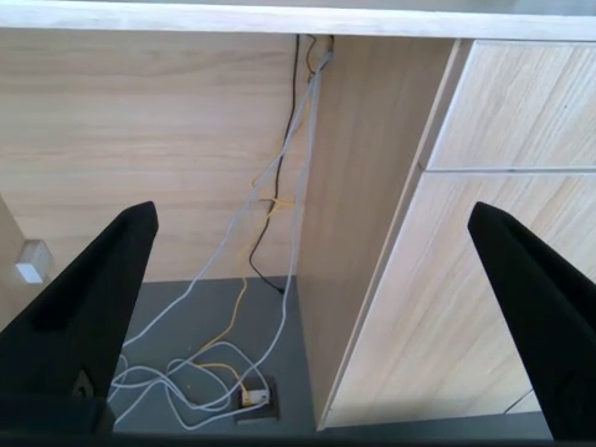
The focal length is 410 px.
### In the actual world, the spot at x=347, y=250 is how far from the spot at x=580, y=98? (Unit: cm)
37.0 cm

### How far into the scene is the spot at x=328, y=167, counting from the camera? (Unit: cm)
78.6 cm

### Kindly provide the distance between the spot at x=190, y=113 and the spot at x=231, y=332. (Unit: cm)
58.6 cm

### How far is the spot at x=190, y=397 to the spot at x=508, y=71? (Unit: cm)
97.1 cm

